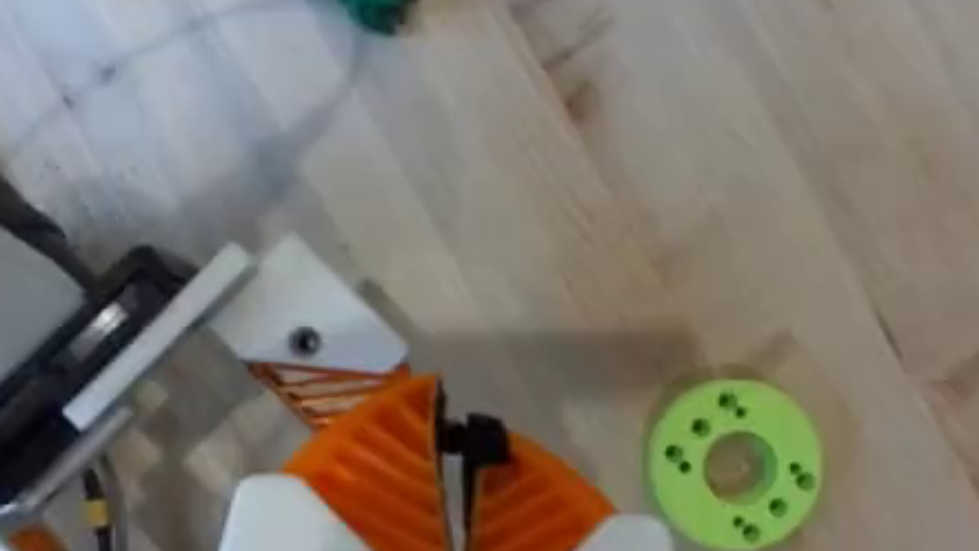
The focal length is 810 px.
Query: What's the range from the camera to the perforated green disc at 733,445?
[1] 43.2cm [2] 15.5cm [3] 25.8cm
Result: [1]
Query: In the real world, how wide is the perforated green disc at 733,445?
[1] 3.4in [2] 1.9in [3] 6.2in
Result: [1]
